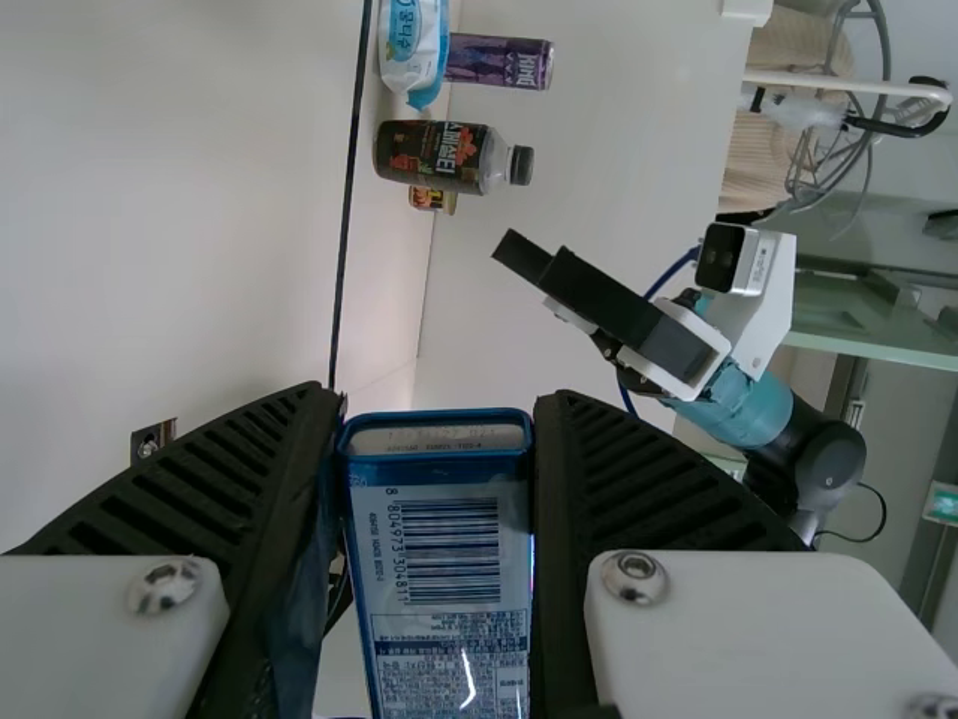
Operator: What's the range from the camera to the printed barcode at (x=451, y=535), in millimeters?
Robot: 112 mm
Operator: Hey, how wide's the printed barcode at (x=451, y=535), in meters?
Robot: 0.018 m
